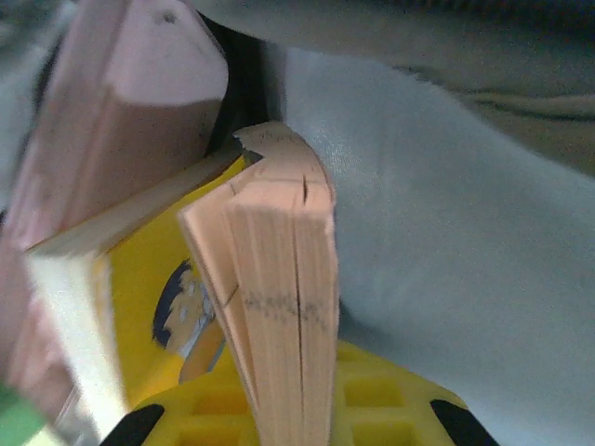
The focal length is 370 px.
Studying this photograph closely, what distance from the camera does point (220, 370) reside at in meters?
0.075

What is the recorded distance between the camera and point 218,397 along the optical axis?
0.226 feet

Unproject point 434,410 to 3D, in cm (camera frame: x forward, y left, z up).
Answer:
(6.0, -2.3, -3.1)

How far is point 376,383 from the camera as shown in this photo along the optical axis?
0.229 ft

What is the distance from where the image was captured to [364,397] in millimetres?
71

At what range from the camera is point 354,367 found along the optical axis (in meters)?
0.075

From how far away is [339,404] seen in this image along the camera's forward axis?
6.3cm

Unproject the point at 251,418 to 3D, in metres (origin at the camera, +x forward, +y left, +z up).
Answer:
(0.060, 0.007, -0.032)

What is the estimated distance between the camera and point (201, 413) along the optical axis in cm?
6.3

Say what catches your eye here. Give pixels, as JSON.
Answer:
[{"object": "book", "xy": [279, 297]}]

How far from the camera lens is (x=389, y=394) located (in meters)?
0.067
